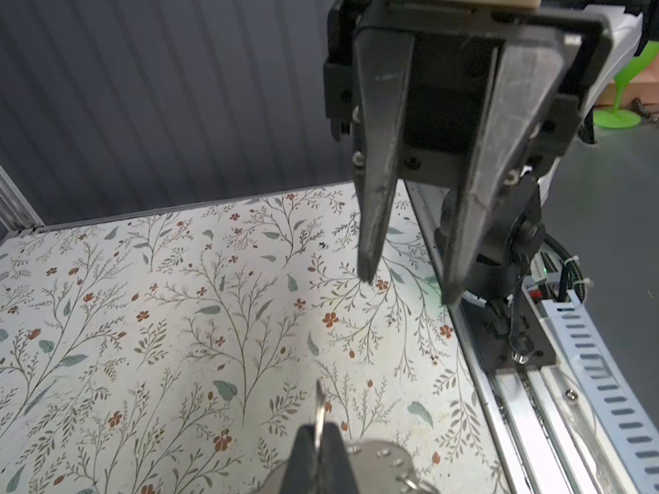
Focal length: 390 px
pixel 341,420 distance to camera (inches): 15
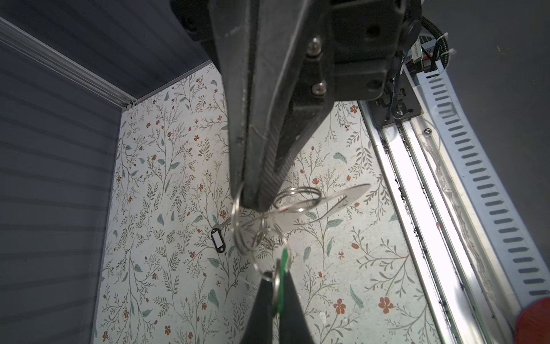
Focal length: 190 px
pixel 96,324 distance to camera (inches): 18
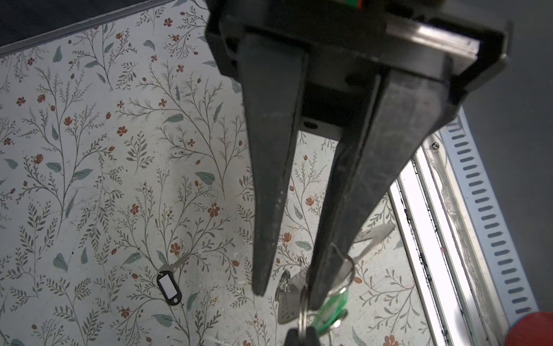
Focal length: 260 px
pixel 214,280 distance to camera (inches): 14
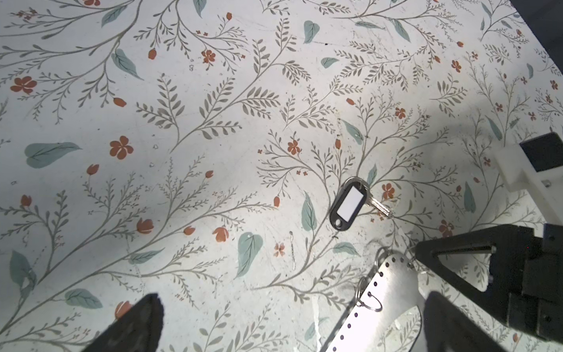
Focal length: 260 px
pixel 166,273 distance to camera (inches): 8
